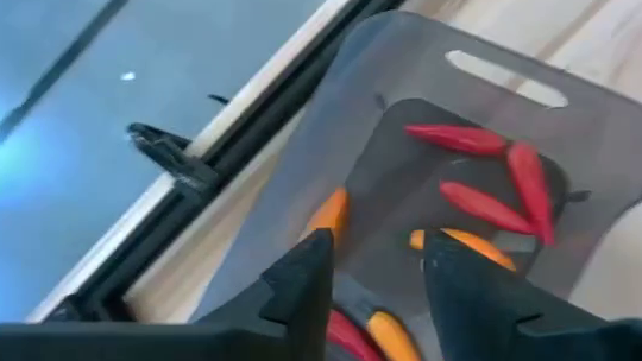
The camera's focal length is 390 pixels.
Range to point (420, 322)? 0.223 m
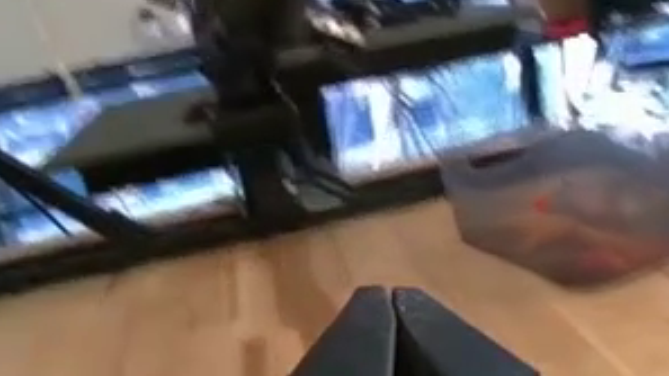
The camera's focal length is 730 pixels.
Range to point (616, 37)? 2.432 m
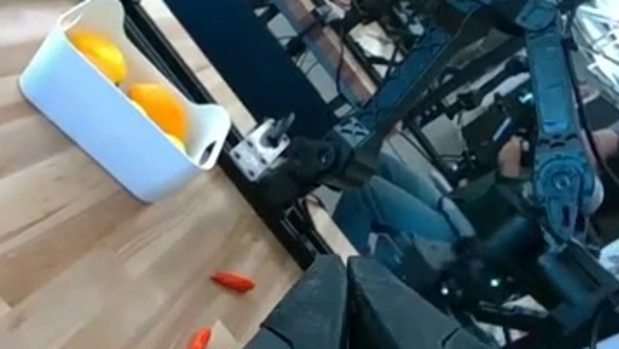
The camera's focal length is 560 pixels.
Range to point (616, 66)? 4.706 m
